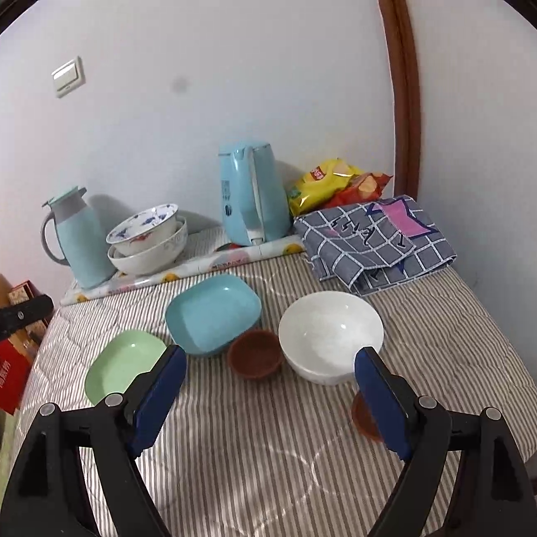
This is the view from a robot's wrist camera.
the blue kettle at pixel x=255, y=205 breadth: 12.6 cm
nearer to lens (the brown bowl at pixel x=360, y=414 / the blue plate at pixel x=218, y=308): The brown bowl
